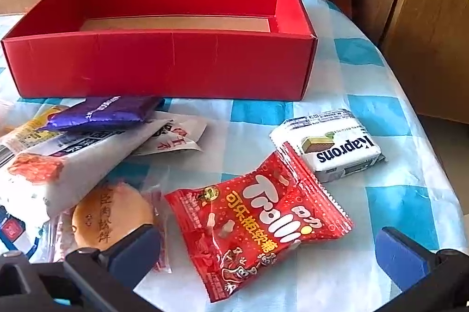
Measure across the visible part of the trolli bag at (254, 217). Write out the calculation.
Real size ≈ 10.0 cm
Endpoints: (187, 251), (322, 185)
Size in pixels = √((322 − 187)² + (251 − 185)²) = 150 px
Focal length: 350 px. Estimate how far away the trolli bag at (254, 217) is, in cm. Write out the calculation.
Depth = focal length × real size ÷ size in pixels = 350 × 10.0 ÷ 150 = 23.3 cm
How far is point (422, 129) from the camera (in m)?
0.31
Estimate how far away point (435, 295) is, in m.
0.07
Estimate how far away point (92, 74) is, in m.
0.27
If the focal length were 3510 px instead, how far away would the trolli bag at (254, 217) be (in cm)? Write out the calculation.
Depth = focal length × real size ÷ size in pixels = 3510 × 10.0 ÷ 150 = 234.0 cm
